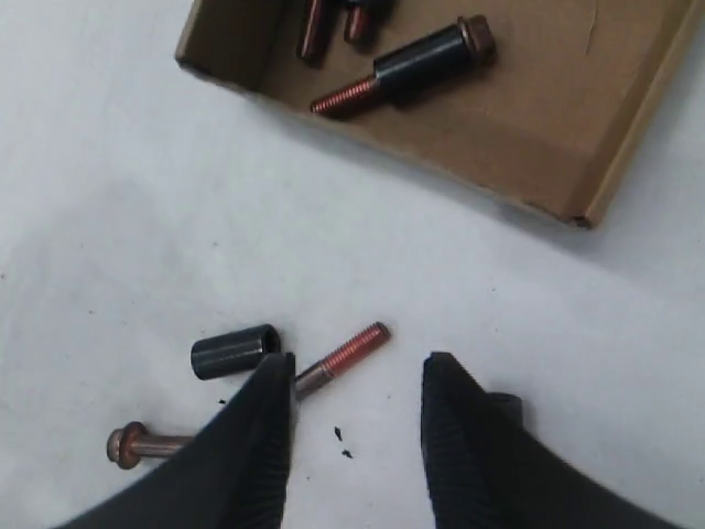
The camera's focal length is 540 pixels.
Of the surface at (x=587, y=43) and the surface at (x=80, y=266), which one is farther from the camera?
the surface at (x=80, y=266)
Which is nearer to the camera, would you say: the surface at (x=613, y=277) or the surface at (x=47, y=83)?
the surface at (x=613, y=277)
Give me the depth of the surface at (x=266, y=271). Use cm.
23.4 centimetres
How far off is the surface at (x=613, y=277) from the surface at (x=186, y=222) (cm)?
17.8 centimetres
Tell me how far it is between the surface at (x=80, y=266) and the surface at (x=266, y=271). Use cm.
9.5 centimetres
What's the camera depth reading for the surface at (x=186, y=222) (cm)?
24.4 centimetres
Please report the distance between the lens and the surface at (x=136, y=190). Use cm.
25.1 centimetres
